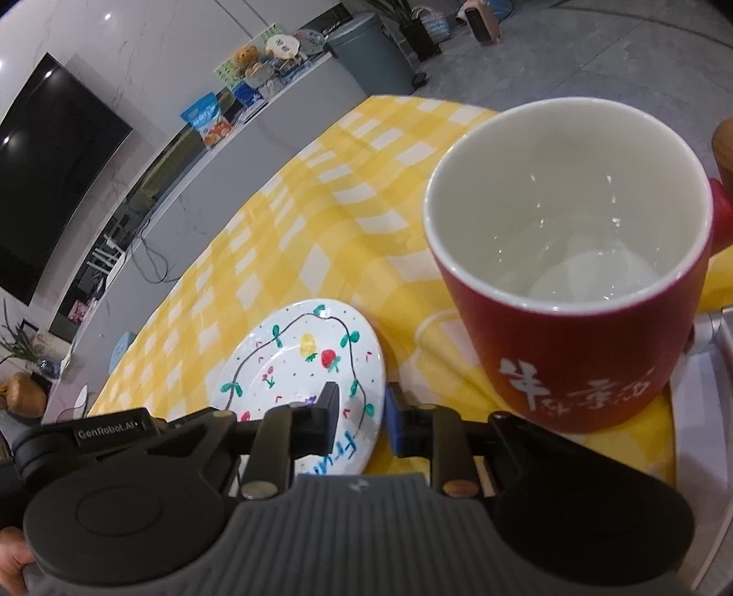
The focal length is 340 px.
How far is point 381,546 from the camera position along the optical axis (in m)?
0.043

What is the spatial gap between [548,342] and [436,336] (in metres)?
0.097

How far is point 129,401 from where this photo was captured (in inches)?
14.00

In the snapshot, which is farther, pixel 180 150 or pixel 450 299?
pixel 180 150

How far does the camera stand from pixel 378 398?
14.1cm

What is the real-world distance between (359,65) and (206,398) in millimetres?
1383

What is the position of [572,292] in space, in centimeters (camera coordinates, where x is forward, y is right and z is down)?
(13.4, 9.2, -0.3)

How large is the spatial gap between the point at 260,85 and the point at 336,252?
1519mm

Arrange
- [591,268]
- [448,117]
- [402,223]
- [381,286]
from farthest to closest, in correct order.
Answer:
1. [448,117]
2. [402,223]
3. [381,286]
4. [591,268]

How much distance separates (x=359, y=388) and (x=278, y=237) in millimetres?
197

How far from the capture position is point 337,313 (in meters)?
0.185

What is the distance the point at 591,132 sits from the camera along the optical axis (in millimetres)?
81

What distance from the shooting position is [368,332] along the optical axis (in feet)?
0.560

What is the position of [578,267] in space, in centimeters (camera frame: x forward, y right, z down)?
(13.6, 9.7, -1.5)

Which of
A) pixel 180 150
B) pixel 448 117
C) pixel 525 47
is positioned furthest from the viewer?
pixel 180 150

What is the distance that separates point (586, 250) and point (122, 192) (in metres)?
1.904

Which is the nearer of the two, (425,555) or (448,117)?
(425,555)

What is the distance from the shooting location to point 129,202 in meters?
1.427

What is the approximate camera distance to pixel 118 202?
1.394 m

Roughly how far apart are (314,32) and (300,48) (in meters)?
0.130

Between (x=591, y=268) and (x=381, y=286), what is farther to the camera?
(x=381, y=286)

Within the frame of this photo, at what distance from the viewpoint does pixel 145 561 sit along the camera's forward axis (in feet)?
0.114

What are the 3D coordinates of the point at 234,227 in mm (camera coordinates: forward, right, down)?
(407, -165, -90)
